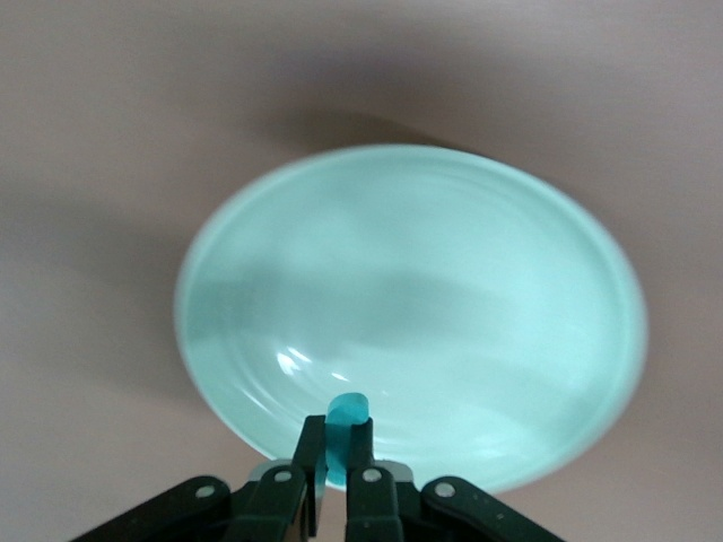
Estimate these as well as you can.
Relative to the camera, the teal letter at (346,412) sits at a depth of 15 cm.
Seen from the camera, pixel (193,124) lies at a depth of 17 cm.
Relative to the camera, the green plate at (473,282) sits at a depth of 19 cm.
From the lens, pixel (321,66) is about 16 cm away.
